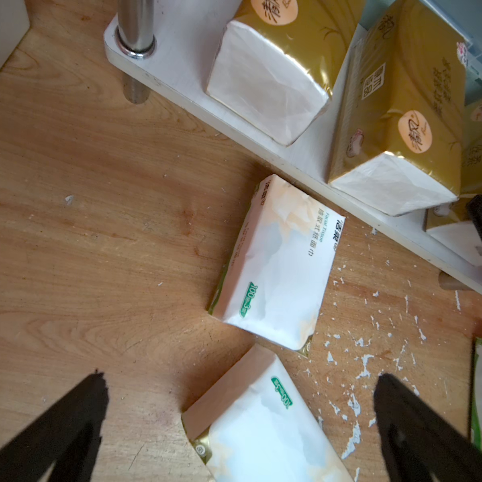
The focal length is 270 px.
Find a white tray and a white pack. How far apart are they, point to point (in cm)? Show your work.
White tray: at (190, 22), depth ≈ 23.1 cm
White pack: at (268, 298), depth ≈ 22.8 cm
Gap in the image plane ≈ 23.0 cm
Depth gap = 23.1 − 22.8 = 0.3 cm
Distance = √(gap in the image plane² + depth gap²) = √(23.0² + 0.3²) = 23.0 cm
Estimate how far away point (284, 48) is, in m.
0.17
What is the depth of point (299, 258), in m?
0.24
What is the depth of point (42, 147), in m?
0.24
